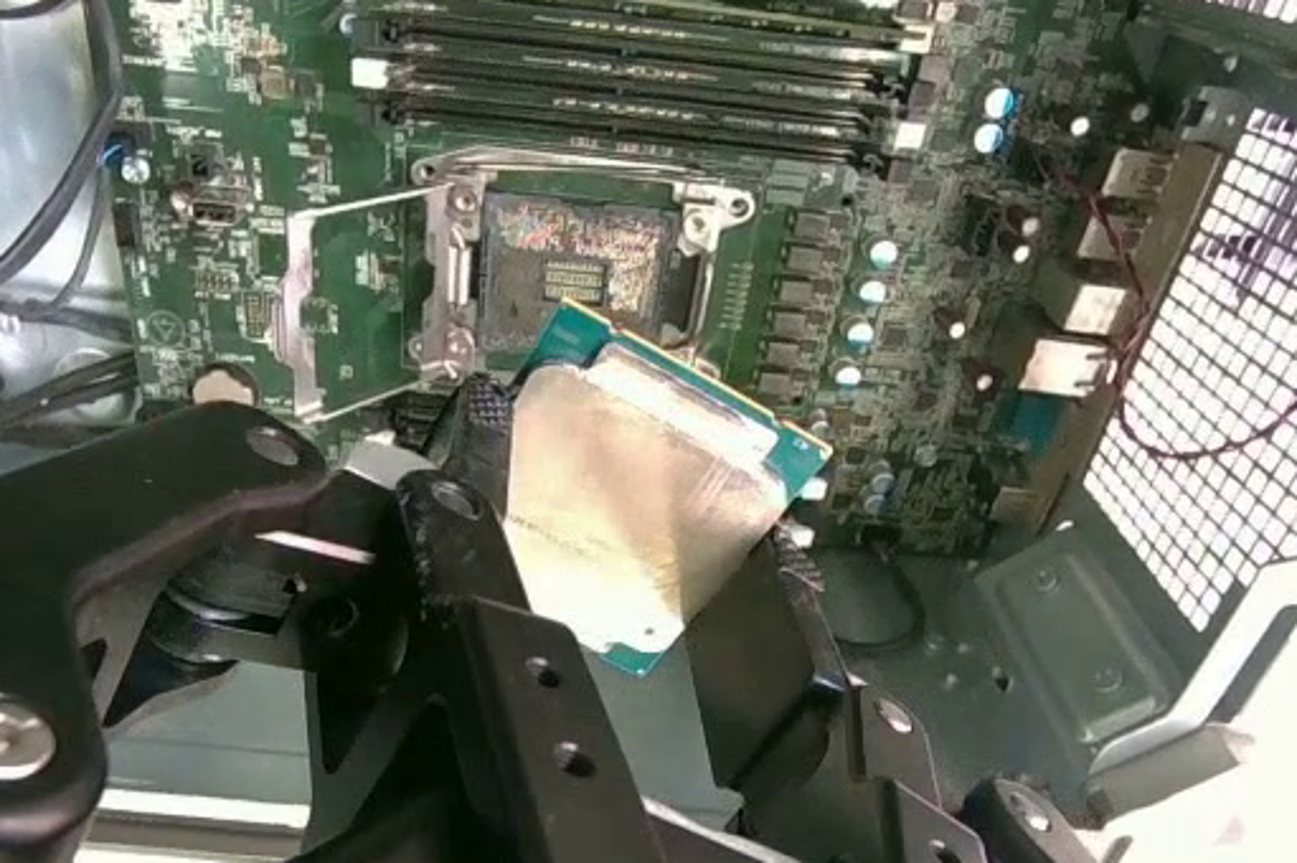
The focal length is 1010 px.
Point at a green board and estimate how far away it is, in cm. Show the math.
Position in the image: (250, 125)
Edges: (125, 257), (1013, 257)
Size in the image = 1013 − 125 = 888 px
True size ≈ 27.6 cm
Distance = focal length × true size ÷ size in the image = 1010 × 27.6 ÷ 888 = 31.4 cm
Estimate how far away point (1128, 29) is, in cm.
27.2
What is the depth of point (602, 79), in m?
0.281
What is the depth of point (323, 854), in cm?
7.2
